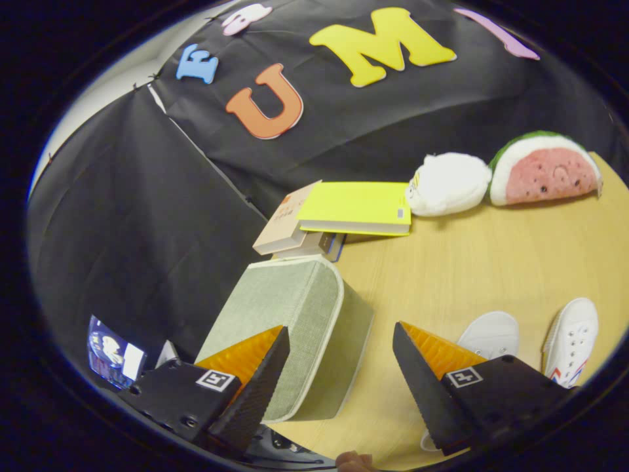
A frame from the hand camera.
Query: In this picture, how far from the camera is the grey-green fabric storage box at pixel (296, 328)? Answer in a sentence.
Result: Its depth is about 20.7 cm.
Query: For the white plush toy at pixel (448, 183) and the wooden table at pixel (493, 255), which is farther from the camera? Answer in a sentence.
Result: The farther one is the white plush toy.
Query: Of the spot at pixel (443, 224) and the spot at pixel (279, 146), which is a longer way from the camera? Answer in a sentence.
Result: It's the spot at pixel (279, 146).
Query: Estimate the extra distance from the camera to the spot at pixel (441, 136) compared with the spot at pixel (242, 347). Answer in a sentence.
Result: I'd say 33.2 cm.
